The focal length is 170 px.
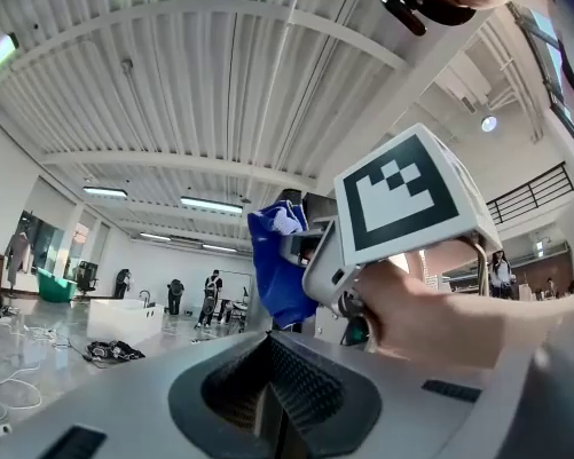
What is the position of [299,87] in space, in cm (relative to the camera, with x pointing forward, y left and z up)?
(149.7, -15.5, 141.6)

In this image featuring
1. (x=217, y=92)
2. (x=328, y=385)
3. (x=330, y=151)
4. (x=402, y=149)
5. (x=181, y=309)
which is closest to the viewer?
(x=328, y=385)

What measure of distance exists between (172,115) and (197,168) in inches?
34.22

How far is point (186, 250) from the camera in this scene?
15.515 feet

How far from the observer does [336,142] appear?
2141 mm

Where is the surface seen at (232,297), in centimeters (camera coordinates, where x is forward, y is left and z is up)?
(438.3, 150.2, -186.3)

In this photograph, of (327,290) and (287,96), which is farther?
(287,96)

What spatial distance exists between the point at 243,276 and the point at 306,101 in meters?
4.322

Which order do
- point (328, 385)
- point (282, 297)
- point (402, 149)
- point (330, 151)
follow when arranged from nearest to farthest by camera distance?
point (328, 385)
point (402, 149)
point (282, 297)
point (330, 151)

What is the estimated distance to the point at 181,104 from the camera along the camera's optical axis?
1569 mm

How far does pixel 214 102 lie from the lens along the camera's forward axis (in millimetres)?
1610

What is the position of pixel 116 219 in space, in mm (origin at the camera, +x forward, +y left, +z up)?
(4014, 5364, 471)

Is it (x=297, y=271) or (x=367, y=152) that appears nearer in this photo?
(x=297, y=271)

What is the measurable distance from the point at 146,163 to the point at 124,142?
50.5cm

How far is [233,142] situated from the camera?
2.174 meters

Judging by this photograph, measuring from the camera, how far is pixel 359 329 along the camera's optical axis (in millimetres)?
105

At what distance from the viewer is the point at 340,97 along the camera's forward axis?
157.4 centimetres

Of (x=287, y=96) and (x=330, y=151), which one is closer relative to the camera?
(x=287, y=96)

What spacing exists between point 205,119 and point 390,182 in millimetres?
2402

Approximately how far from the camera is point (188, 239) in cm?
482.0

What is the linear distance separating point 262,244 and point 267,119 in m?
2.135

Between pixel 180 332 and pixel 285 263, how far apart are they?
160.13 inches

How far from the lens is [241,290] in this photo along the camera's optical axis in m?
4.522
